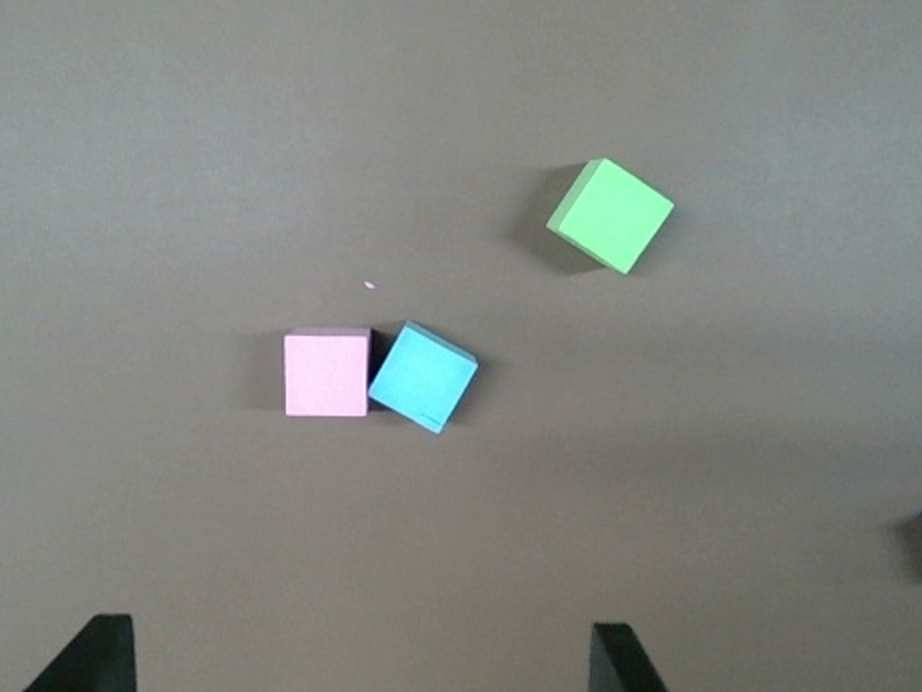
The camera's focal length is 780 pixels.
**Question:** After a 90-degree counterclockwise rotation of the image, is the bright green block at (613, 215) positioned below or above the pinkish-red block at (329, 361)?
**Answer:** above

**Question:** After a horizontal mirror of the image, is the bright green block at (613, 215) found to the left or right of the pinkish-red block at (329, 361)?
**Answer:** left

**Question:** Plotting raw top-origin pixel (x, y) centers on a standard y-up chart, which point sits nearer the chart's bottom, the pinkish-red block at (329, 361) or the bright green block at (613, 215)?
**Answer:** the bright green block

